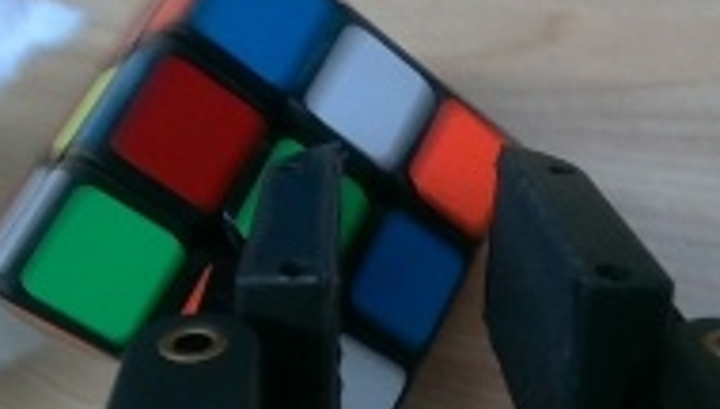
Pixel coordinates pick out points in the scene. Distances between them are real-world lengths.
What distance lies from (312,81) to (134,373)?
0.056m

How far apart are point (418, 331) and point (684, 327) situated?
48 mm

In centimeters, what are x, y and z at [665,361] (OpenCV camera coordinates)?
(2.7, 1.4, 7.3)

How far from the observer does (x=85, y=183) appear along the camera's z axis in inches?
3.76

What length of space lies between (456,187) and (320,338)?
0.057 meters

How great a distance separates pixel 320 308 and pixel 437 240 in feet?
0.170

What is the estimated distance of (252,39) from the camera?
0.349 feet

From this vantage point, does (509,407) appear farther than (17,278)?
Yes

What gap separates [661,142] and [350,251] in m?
0.069

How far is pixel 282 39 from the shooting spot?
11.0 centimetres

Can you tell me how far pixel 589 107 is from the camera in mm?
159

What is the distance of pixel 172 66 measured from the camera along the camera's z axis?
3.94 inches

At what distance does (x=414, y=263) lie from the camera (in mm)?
119

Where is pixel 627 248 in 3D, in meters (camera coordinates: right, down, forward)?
(0.025, 0.004, 0.078)

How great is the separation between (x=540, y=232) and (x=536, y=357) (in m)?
0.013

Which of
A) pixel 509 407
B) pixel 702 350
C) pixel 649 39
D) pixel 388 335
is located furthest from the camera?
pixel 649 39

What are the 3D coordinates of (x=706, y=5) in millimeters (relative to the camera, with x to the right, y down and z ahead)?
(66, -38, 158)

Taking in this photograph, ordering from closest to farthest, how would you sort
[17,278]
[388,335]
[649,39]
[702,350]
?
[702,350], [17,278], [388,335], [649,39]

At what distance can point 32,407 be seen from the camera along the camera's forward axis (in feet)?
0.607

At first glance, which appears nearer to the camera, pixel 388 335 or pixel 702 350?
pixel 702 350

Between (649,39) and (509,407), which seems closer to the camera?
(509,407)

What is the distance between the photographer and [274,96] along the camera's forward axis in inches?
4.28

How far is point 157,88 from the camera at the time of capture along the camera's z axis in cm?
9.9
